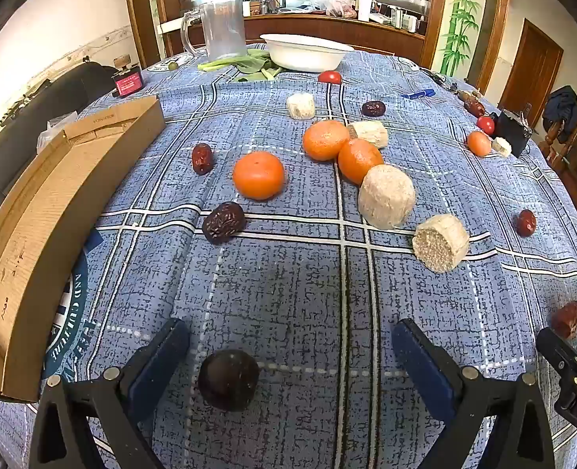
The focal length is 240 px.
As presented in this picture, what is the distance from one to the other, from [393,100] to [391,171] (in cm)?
19.3

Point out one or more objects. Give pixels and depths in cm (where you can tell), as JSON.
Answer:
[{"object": "dark round fruit", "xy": [228, 379], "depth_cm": 8.1}, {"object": "shallow cardboard tray", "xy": [55, 204]}, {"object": "brown door", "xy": [534, 70]}, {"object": "small tomato", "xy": [329, 77], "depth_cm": 27.0}, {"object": "table", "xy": [292, 283], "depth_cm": 12.4}, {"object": "cluttered wooden counter", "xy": [331, 21]}]

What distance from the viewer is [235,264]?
0.130m

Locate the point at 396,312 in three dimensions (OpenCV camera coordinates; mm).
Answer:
(56, 40, 112)

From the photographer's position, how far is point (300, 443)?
0.076 metres

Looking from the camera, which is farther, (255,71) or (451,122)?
(255,71)

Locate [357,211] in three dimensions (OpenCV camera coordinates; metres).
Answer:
(0.045, -0.015, 0.153)

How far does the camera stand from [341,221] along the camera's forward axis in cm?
14.6

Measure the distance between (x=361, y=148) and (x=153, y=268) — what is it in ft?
0.493

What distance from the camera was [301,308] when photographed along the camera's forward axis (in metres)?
0.116

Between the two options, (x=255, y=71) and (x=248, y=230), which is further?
(x=255, y=71)

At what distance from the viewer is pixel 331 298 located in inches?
4.66

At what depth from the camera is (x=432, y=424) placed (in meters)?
0.074

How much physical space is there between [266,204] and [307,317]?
7.7cm

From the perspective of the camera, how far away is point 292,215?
0.493 feet

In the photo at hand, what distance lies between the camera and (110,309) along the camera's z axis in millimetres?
110

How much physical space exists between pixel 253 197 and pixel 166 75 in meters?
0.466

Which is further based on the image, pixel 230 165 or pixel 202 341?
pixel 230 165
